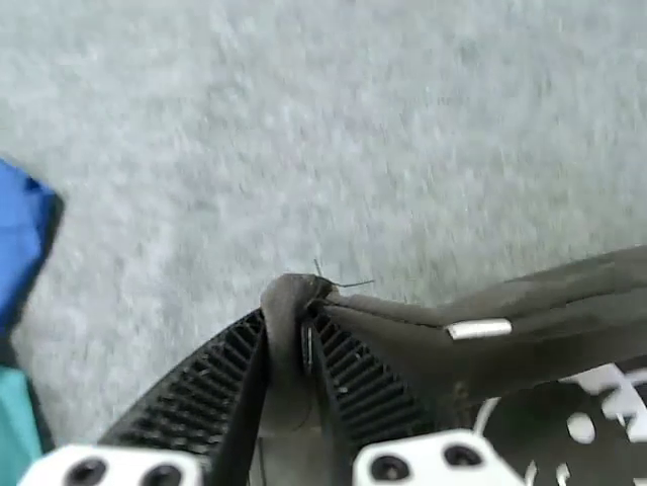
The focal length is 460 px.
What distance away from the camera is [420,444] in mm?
74

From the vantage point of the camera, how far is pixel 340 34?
264mm

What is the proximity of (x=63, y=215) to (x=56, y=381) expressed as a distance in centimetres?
8.4

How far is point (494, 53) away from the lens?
25.2 centimetres

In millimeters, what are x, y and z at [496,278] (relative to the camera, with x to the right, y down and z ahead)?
(86, 18, 214)

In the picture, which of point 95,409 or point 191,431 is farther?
point 95,409

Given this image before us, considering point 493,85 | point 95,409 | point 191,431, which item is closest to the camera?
point 191,431

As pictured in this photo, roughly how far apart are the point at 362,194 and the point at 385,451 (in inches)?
6.58

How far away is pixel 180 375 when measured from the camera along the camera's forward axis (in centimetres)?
9.8

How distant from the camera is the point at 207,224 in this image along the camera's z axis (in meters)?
0.232

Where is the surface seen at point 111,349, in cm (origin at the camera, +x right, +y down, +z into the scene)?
(-9.4, 5.2, 21.6)

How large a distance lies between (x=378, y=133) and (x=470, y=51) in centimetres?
7.1

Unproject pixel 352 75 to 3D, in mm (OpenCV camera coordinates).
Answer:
(22, -91, 254)

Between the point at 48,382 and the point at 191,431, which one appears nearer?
the point at 191,431

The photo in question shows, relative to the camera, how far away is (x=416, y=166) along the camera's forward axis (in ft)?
0.764

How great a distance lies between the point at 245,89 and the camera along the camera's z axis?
0.256m

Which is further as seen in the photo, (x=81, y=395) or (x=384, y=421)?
(x=81, y=395)

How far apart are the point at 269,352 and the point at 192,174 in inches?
5.68

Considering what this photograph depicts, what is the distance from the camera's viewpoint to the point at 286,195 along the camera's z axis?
233 mm

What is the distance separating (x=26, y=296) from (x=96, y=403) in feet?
0.222

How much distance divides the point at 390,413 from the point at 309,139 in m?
0.178

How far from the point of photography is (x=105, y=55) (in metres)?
0.273

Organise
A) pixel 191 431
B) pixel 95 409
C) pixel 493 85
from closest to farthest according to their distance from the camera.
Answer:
pixel 191 431, pixel 95 409, pixel 493 85
